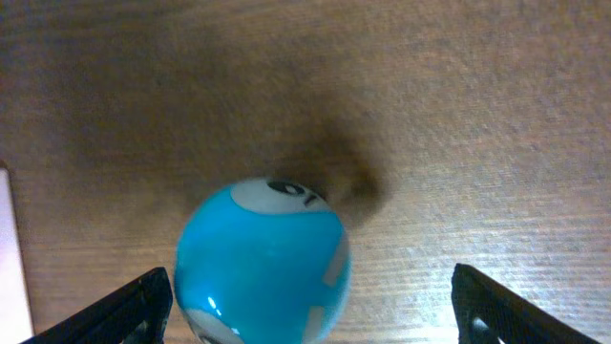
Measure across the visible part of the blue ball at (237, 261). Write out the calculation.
Actual size ≈ 5.4 cm
Opposite edges: (177, 261), (349, 261)
Apparent size = 349 - 177 = 172 px
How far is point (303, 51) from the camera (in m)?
0.13
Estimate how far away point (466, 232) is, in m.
0.13
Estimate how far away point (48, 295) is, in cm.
15.4
